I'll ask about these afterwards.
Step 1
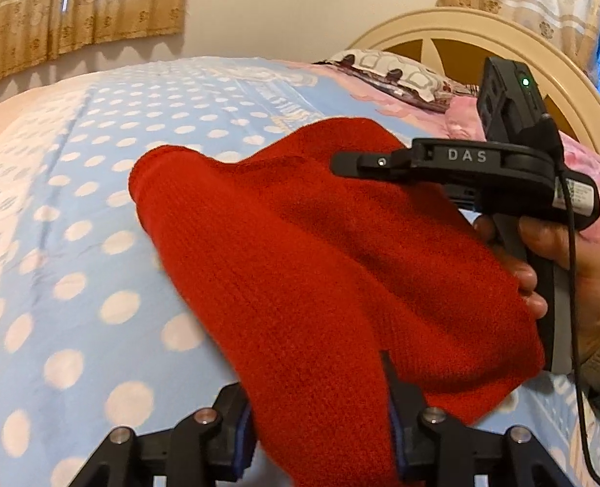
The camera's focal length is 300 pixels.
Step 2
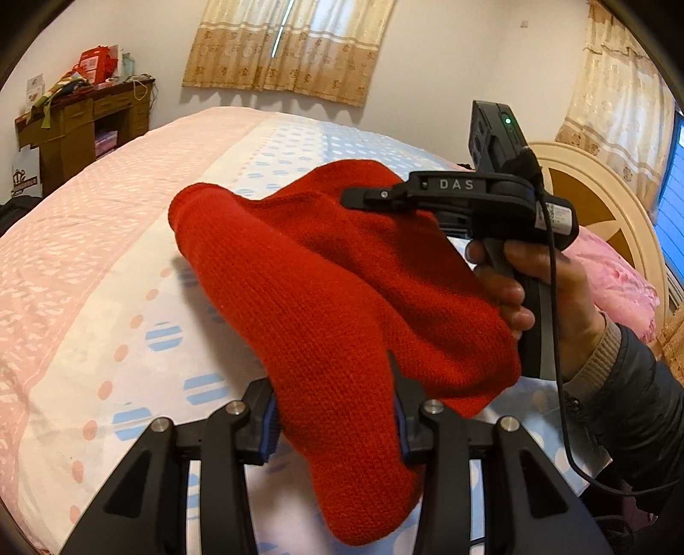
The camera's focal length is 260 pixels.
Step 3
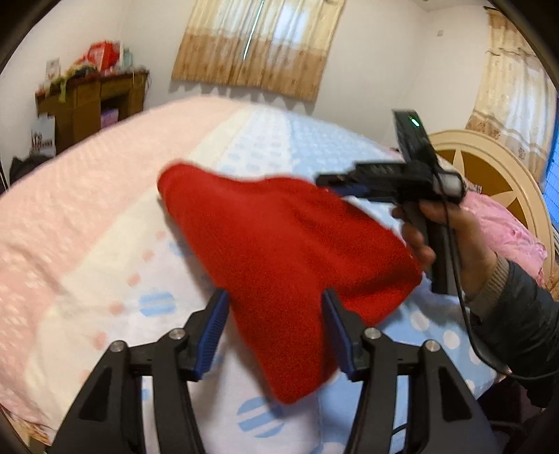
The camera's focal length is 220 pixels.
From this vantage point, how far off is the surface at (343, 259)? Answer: 159mm.
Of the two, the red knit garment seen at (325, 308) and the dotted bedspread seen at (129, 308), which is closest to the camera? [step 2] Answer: The red knit garment is in front.
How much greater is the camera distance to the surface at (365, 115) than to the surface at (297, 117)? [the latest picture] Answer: Roughly 781mm farther from the camera.
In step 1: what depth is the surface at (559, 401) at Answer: Roughly 159mm.
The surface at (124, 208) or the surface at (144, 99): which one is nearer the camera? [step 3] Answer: The surface at (124, 208) is closest.
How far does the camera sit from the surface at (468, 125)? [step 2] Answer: It's 1821mm away.
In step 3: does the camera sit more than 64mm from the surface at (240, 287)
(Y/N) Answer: Y
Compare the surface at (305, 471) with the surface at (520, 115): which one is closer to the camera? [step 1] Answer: The surface at (305, 471).
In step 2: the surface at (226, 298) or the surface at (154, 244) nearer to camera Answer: I'd say the surface at (226, 298).
